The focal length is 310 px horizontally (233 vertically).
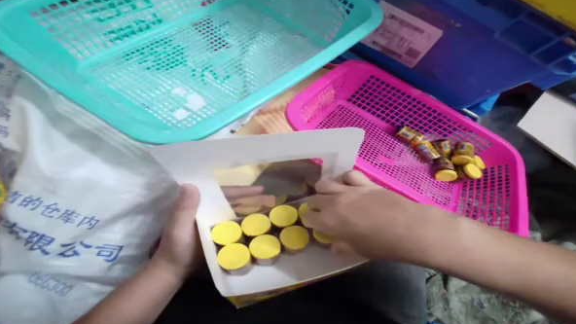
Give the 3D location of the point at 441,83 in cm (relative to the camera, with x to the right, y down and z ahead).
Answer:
(26.0, -17.6, 49.4)

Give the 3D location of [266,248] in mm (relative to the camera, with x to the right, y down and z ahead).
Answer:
(-21, 117, 327)

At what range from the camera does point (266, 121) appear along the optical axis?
439 millimetres

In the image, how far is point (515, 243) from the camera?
211 mm

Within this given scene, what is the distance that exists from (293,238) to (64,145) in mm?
257

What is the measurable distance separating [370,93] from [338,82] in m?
0.065

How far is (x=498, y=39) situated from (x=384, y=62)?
199 millimetres

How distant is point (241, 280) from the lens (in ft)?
1.120

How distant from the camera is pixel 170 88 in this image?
14.61 inches

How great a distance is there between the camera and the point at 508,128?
799 mm

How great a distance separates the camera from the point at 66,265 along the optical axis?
0.318 m

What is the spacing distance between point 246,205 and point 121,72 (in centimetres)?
26.0

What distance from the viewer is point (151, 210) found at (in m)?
0.347

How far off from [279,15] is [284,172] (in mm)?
307

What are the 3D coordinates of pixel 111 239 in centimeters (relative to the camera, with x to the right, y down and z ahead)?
(-17.9, 10.3, 33.1)

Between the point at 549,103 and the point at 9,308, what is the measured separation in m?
0.912

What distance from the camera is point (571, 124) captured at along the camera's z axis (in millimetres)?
575

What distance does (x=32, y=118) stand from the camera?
0.303m
